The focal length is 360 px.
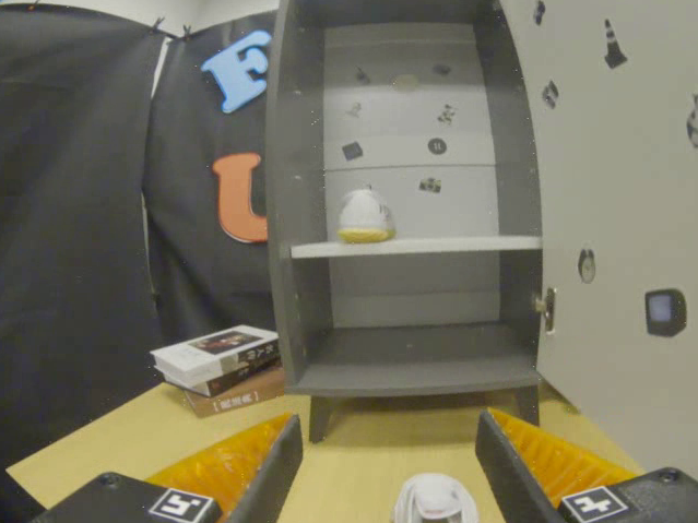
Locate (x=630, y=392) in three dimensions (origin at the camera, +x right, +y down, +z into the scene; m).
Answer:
(0.221, 0.115, 0.199)

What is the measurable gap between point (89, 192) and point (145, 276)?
0.314 meters

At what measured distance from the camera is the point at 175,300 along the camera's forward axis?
3.008 ft

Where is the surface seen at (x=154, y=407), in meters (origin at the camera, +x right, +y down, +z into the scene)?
(-0.382, 0.308, 0.559)

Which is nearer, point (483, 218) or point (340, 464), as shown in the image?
point (340, 464)

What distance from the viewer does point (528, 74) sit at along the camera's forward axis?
1.244ft

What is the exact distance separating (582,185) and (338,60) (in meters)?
0.654

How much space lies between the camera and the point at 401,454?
400 mm

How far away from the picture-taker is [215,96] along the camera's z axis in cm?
87.5

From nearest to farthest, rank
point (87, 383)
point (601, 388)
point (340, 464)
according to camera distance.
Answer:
point (601, 388) < point (340, 464) < point (87, 383)

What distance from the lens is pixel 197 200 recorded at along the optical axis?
0.883m

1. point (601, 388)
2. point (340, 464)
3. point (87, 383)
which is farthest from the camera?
point (87, 383)

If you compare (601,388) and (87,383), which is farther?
(87,383)

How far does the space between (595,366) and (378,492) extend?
0.285 meters

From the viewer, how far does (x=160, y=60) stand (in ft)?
2.893

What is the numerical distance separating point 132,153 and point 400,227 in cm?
78.0

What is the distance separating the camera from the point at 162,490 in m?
0.068

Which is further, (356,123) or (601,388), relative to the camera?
(356,123)

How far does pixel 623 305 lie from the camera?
22.8 cm

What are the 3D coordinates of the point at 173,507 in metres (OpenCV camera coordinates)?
(-0.048, 0.069, 0.061)

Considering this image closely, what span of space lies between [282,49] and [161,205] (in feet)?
2.143

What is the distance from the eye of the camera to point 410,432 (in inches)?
17.74

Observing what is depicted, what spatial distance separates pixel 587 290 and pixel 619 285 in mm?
57
